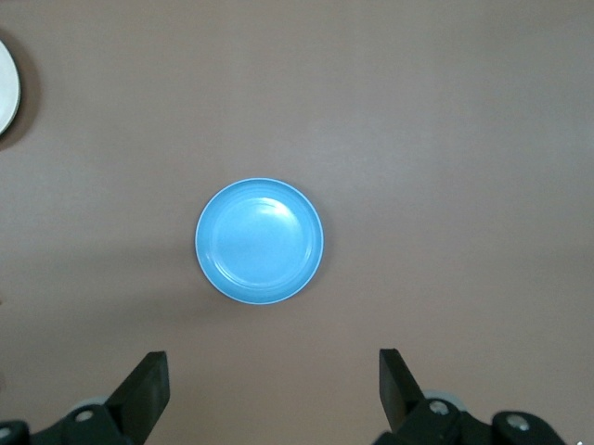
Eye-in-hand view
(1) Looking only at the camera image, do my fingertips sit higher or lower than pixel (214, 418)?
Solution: higher
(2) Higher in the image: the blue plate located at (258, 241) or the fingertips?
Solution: the blue plate located at (258, 241)
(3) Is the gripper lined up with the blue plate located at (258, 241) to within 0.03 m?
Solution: no
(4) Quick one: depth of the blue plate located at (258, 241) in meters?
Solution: approximately 0.572 m
